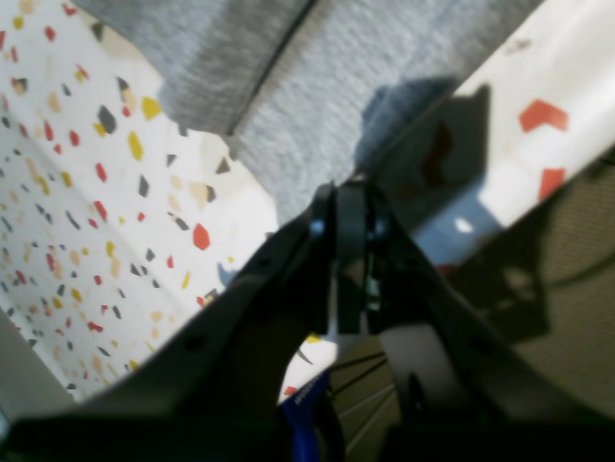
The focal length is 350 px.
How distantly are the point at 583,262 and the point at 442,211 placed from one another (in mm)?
759

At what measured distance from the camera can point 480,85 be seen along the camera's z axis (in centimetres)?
9.4

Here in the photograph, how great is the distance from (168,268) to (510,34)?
0.19m

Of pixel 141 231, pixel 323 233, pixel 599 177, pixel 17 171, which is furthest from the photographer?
pixel 599 177

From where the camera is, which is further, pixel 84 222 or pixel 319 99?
pixel 84 222

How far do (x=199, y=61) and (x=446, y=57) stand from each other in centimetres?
8.6

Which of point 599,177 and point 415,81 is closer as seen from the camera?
point 415,81

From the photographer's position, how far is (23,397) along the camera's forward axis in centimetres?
44.3

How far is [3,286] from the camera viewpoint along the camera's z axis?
35.4 centimetres

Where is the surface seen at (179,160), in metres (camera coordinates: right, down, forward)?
(-0.059, -0.033, 0.170)

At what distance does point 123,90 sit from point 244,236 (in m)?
0.09

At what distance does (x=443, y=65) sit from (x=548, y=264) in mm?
772

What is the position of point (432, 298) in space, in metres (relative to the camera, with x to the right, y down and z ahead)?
(0.026, 0.014, 0.071)

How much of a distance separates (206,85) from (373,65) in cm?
6.3

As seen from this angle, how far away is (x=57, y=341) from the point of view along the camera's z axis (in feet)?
1.08

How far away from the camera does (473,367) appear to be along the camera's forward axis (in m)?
0.06

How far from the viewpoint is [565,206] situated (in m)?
0.65

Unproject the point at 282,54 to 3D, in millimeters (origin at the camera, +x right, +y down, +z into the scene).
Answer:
(-9, -62, 125)

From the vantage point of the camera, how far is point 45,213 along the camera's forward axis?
0.855ft

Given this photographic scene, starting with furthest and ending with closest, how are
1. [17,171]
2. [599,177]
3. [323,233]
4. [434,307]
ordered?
[599,177] → [17,171] → [323,233] → [434,307]

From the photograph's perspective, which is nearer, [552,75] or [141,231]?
[552,75]

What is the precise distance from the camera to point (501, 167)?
95mm

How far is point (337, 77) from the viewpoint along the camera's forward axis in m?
0.12
